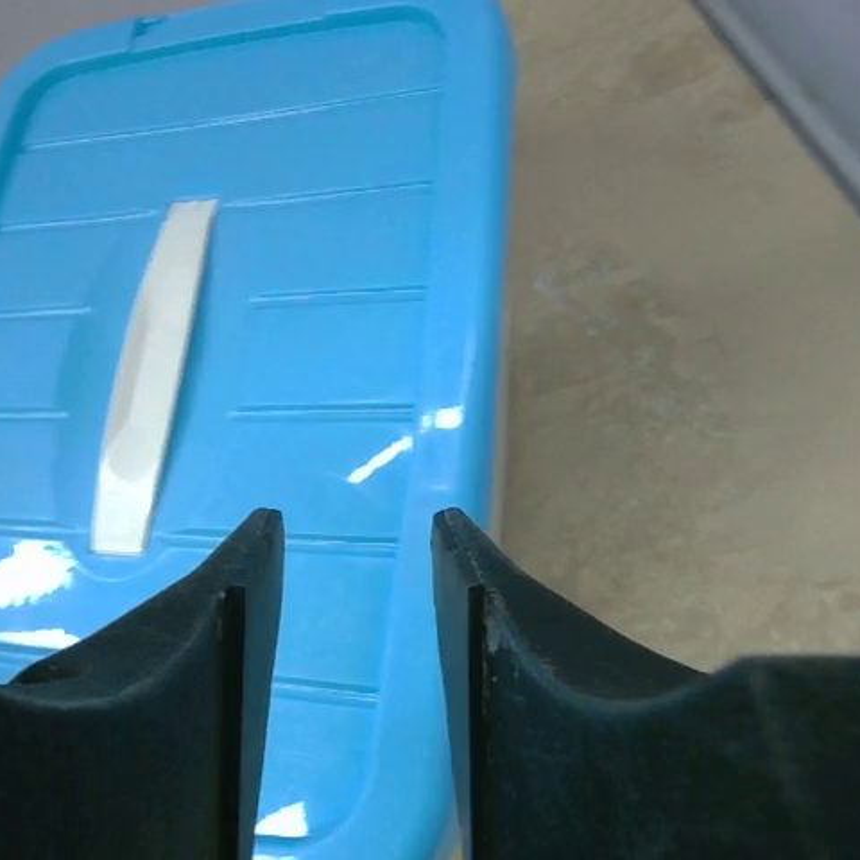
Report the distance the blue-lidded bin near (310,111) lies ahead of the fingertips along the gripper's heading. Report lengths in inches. Something like 7.8 inches.
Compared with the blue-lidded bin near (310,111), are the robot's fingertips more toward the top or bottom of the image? The robot's fingertips are closer to the bottom edge than the blue-lidded bin near (310,111).
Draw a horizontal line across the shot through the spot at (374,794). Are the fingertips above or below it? The fingertips appear above the spot at (374,794) in the shot.
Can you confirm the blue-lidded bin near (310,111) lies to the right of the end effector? Nope
